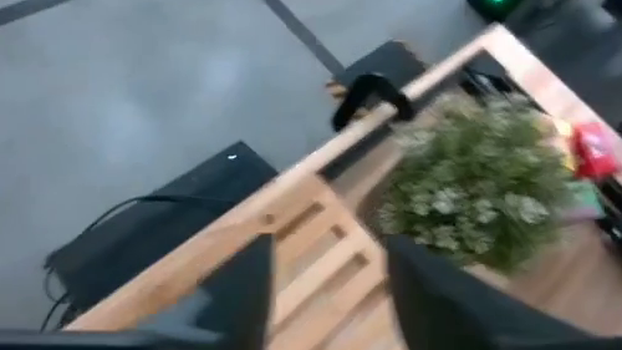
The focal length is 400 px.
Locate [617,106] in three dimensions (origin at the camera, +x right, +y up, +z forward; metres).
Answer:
(1.373, 0.307, 1.839)

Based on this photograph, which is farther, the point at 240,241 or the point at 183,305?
the point at 240,241

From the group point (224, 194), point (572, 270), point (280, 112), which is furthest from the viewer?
point (280, 112)

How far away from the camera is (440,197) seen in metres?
0.327

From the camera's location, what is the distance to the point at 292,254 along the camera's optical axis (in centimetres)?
29.2

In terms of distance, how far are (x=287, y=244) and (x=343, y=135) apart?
275 millimetres

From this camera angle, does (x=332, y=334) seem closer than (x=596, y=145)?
Yes

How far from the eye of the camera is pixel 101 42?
1459 mm

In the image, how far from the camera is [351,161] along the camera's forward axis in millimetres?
536

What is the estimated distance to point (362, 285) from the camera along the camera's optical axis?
0.295m

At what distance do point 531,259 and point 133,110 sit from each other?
4.406 ft

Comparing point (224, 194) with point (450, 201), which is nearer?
point (450, 201)

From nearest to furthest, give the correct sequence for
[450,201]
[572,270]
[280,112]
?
[450,201] < [572,270] < [280,112]

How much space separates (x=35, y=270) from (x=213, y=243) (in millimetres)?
1106

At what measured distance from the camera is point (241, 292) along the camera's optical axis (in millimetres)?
69

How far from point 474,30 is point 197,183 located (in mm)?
1757

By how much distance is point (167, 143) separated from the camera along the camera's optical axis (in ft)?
4.478

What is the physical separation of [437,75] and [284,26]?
1.240m

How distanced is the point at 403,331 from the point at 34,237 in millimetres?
1342

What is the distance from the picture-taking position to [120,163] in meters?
1.293

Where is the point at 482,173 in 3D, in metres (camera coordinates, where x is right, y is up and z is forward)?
(0.134, 0.001, 0.320)

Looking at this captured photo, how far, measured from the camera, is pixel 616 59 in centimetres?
197.7

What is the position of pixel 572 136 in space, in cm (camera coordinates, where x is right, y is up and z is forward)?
(31.4, 4.6, 49.2)
